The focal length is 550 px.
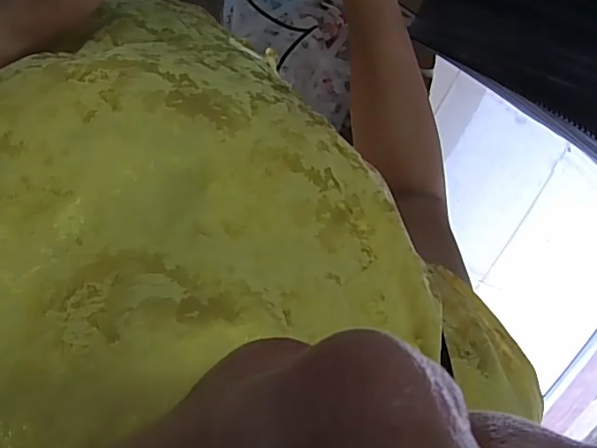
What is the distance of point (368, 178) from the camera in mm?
300

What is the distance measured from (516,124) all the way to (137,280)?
187.2 centimetres

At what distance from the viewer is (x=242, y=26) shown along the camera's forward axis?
113.2cm

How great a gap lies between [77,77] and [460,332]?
0.811ft

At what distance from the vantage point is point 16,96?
221 millimetres

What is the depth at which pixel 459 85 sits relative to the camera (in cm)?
166.1

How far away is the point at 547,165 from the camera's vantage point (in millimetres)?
1979

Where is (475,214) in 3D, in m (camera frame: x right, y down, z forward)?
(0.672, -0.031, 1.986)

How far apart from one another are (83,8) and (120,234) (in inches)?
5.67

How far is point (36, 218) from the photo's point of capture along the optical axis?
203 millimetres

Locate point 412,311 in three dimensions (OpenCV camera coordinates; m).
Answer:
(0.057, 0.043, 0.263)

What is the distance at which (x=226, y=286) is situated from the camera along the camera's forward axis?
0.726 ft

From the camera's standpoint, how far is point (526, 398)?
276 millimetres

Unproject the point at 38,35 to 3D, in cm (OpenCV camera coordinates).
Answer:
(-14.6, -10.8, 27.1)

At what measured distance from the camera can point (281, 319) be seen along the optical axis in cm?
22.3
